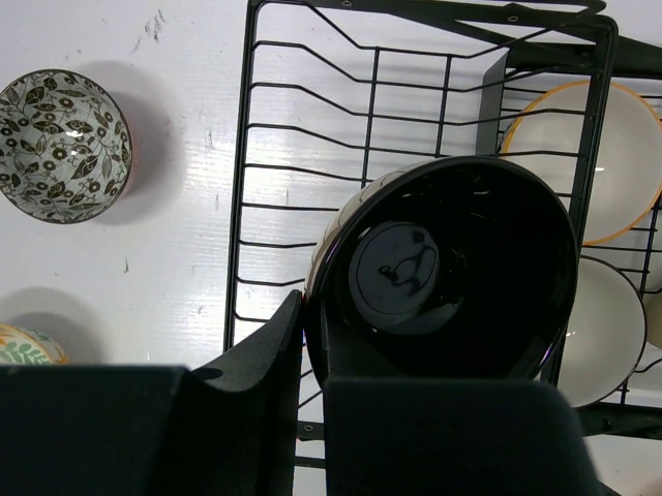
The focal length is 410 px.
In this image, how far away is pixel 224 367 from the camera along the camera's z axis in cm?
7.8

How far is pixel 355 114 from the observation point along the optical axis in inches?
13.83

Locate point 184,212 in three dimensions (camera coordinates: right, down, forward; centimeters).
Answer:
(-13.3, -3.5, 37.1)

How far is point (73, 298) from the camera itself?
1.265ft

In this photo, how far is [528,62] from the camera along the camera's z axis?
283 millimetres

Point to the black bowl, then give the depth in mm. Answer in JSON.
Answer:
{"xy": [455, 268], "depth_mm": 194}

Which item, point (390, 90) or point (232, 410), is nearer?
point (232, 410)

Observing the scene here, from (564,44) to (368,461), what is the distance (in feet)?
1.052

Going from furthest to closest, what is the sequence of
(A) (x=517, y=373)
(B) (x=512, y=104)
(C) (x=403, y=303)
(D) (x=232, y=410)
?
(B) (x=512, y=104)
(C) (x=403, y=303)
(A) (x=517, y=373)
(D) (x=232, y=410)

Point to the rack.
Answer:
(247, 187)

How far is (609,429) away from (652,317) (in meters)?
0.095

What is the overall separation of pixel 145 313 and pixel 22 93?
0.680 feet

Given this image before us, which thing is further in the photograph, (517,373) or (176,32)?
(176,32)

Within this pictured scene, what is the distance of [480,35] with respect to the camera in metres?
0.256

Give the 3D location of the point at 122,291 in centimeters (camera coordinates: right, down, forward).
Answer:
(-19.7, 3.9, 38.3)

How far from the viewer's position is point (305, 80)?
35.2cm

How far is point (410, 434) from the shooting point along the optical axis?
0.102ft

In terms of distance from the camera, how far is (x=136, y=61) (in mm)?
355

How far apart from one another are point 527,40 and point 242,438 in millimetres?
313
